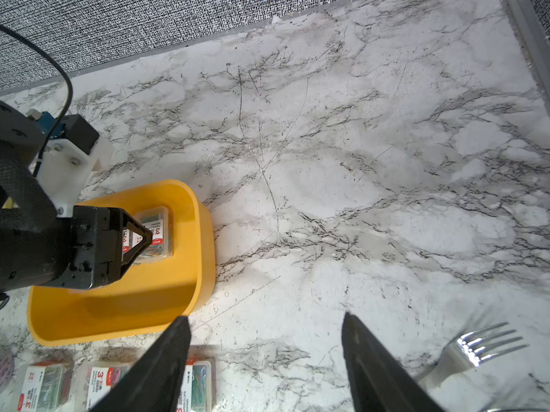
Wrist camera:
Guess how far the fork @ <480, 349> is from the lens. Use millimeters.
244 mm.
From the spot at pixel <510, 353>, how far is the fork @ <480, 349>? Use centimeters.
2.5 cm.
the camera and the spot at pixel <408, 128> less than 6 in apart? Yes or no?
No.
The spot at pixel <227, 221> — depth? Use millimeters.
333 mm.
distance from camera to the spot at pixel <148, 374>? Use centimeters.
6.5 cm.
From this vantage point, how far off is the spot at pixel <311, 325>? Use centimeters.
27.8 cm.
